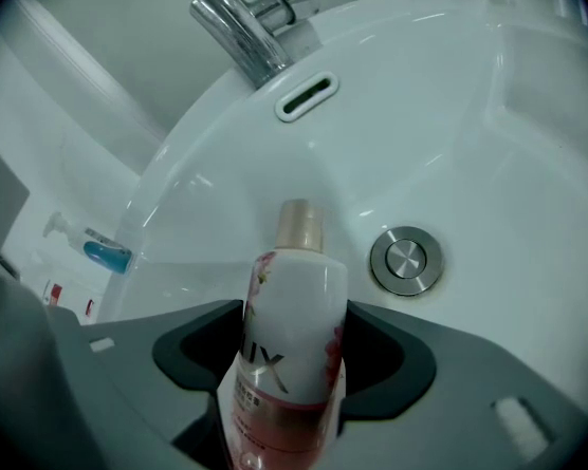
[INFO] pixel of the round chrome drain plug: x=407, y=259
